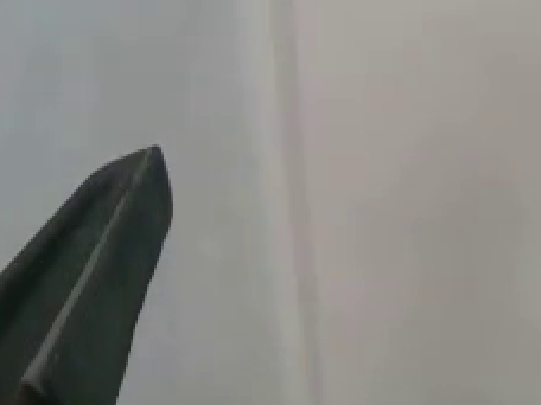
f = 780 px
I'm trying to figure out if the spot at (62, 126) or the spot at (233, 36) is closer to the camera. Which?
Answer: The spot at (62, 126).
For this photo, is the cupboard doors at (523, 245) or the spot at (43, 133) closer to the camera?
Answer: The spot at (43, 133).
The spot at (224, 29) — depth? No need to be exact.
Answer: 66 centimetres.
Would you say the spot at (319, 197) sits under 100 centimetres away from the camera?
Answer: Yes.
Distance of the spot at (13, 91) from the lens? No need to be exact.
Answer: 47 centimetres.
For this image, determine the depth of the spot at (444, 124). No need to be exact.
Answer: 64 centimetres.
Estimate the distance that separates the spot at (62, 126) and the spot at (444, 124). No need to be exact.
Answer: 30 centimetres.
